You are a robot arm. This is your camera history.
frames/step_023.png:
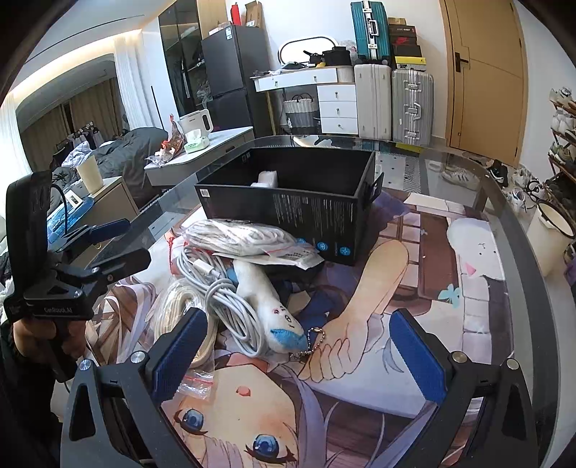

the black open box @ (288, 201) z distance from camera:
185mm
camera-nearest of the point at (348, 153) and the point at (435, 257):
the point at (435, 257)
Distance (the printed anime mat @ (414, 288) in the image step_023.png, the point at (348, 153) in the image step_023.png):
172mm
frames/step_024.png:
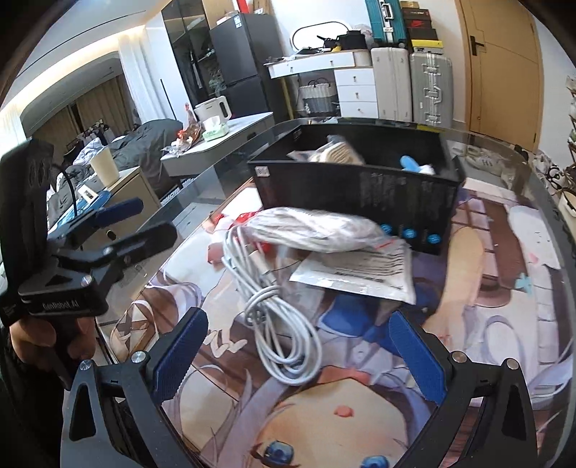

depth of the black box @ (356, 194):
164mm
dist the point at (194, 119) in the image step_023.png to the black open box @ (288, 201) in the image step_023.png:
1318mm
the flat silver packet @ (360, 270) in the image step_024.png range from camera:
152mm
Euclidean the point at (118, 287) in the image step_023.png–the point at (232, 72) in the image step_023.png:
2396mm
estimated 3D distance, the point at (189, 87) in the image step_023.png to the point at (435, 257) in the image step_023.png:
3160mm
